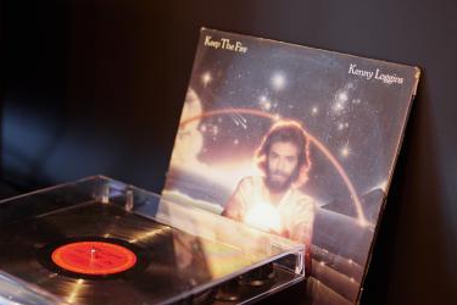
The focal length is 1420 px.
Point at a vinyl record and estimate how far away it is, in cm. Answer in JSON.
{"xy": [87, 262], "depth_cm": 167.6}
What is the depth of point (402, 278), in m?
1.743
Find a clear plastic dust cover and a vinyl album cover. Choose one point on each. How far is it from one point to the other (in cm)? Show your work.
Clear plastic dust cover: at (102, 264), depth ≈ 167.4 cm
Vinyl album cover: at (295, 151), depth ≈ 177.4 cm
Difference across the image ≈ 27.7 cm
Depth difference = 177.4 − 167.4 = 10.0 cm
Distance = √(difference across the image² + depth difference²) = √(27.7² + 10.0²) = 29.4 cm
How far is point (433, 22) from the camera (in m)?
1.654
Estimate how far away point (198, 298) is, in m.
1.604
